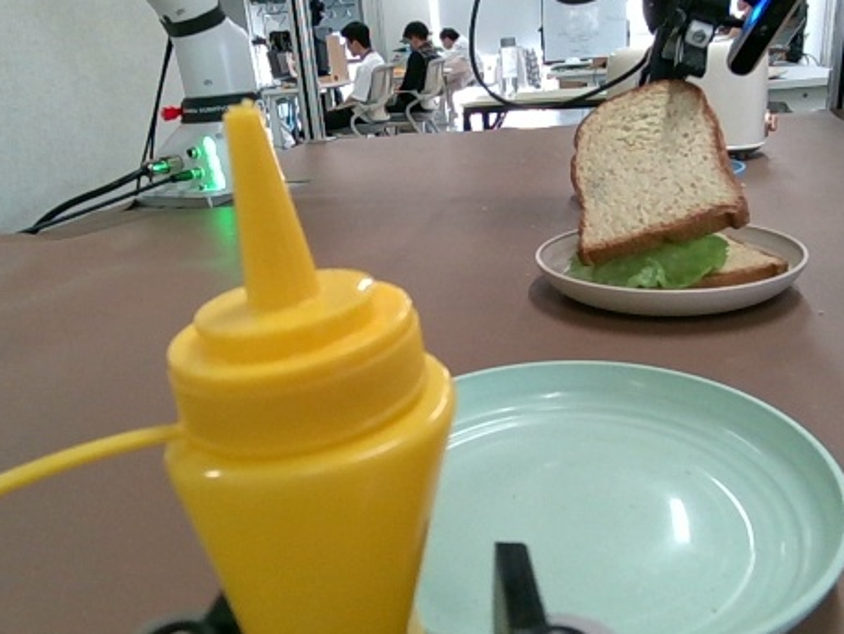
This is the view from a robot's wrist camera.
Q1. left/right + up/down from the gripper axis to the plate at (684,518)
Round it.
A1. Right: 10 cm, down: 3 cm.

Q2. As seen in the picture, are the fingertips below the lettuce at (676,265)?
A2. Yes.

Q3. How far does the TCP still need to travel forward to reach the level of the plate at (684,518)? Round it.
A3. 11 cm.

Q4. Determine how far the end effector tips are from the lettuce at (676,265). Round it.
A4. 38 cm.

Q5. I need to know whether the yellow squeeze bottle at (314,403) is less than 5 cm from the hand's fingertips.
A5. No.

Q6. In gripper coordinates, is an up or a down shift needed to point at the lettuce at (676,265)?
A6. Up.

